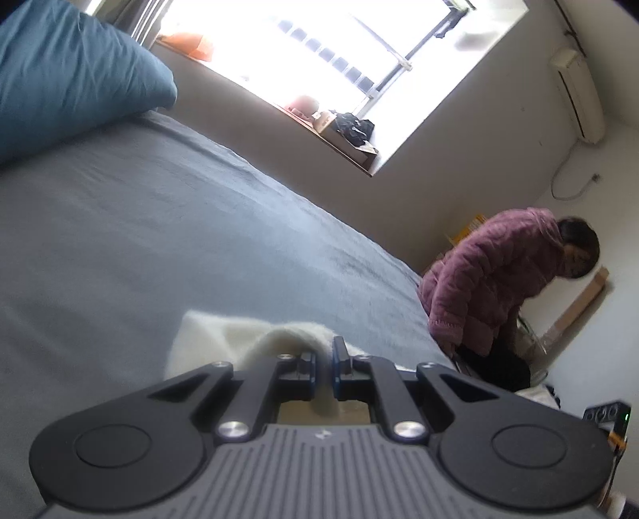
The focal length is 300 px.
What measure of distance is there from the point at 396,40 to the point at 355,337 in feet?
7.563

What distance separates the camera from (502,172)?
68.03 inches

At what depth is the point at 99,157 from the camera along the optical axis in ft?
1.195

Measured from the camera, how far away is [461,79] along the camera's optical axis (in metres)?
1.372

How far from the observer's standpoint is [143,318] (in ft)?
0.852

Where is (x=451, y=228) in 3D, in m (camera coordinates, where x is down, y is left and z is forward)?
(-0.303, -0.859, 1.852)

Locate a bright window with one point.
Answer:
[320,52]

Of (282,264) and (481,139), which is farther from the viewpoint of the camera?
(481,139)

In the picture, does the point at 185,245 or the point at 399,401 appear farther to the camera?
the point at 185,245

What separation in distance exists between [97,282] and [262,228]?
361 millimetres

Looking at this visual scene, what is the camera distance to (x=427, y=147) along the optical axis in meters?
1.546

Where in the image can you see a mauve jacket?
(499, 280)

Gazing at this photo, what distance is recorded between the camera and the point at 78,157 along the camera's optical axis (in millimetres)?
325

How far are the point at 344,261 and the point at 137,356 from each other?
1.816 ft

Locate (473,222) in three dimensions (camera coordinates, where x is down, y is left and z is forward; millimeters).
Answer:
(-337, -1000, 1795)

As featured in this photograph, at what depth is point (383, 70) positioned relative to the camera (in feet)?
5.935

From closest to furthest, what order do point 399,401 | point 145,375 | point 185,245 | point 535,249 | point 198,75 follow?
point 399,401, point 145,375, point 185,245, point 535,249, point 198,75

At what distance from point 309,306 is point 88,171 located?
16.47 inches

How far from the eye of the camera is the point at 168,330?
0.273 metres
